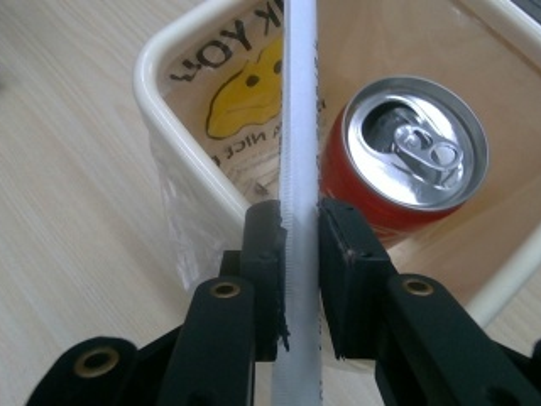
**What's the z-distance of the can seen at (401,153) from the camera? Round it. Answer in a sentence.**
The distance between the lens and the can seen at (401,153) is 13cm.

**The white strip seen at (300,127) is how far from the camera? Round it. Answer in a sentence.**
The white strip seen at (300,127) lies at roughly 11cm from the camera.

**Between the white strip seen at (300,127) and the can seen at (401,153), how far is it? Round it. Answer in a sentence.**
The distance of the can seen at (401,153) from the white strip seen at (300,127) is about 4cm.

